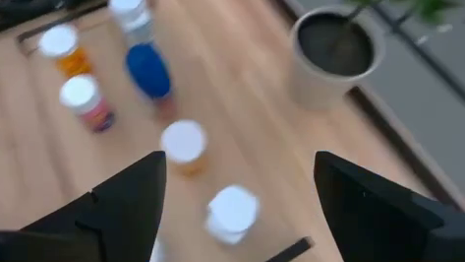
Q1. Say the move that gets the fingers lined up with the white bottle @ (128,6). Report lengths in inches. Reply in plain English.
A1. Move 4.5 inches to the left and 1.4 inches up.

Q2. Along the approach vector, what's the offset from the TCP to the white bottle @ (128,6), in inches? Reply in plain English.
A2. 12.3 inches along the approach axis.

Q3. What is the distance that the fingertips are from the round white cap @ (234,205), in inches? Reply in plain English.
A3. About 7.4 inches straight-line.

